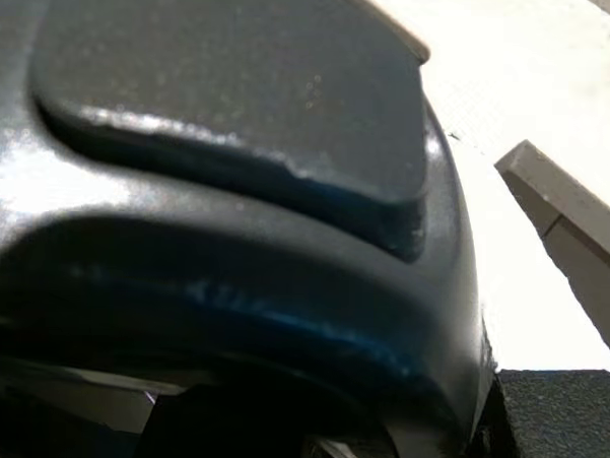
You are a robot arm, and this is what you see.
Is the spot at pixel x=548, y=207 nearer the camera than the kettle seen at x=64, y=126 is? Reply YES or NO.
NO.
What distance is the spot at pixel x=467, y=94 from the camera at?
It's roughly 520 mm from the lens.
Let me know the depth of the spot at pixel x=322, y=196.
The camera is 62 mm from the spot at pixel x=322, y=196.
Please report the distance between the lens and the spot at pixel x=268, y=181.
The spot at pixel x=268, y=181 sits about 61 mm away.
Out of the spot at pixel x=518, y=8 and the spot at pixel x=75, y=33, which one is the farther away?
That would be the spot at pixel x=518, y=8.
